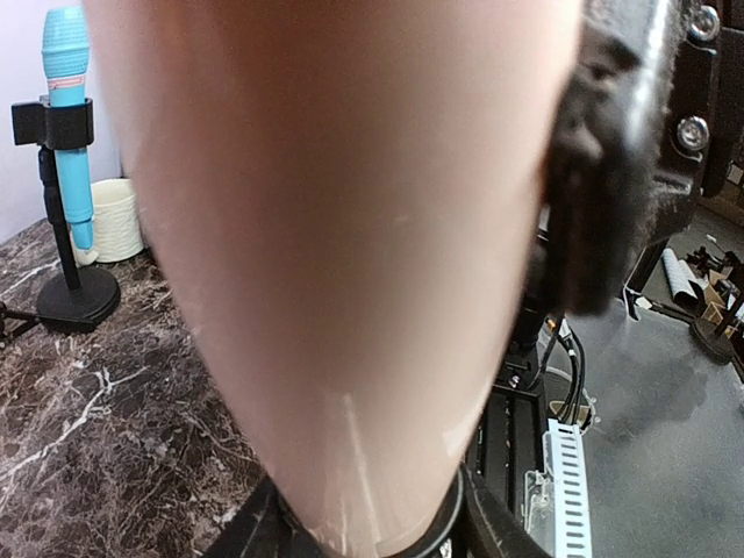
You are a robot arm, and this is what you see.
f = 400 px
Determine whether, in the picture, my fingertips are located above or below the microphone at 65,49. In the picture, the fingertips are below the microphone at 65,49.
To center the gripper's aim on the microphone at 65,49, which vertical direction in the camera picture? The gripper should go up.
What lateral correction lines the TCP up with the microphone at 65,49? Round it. That's 24 centimeters left.
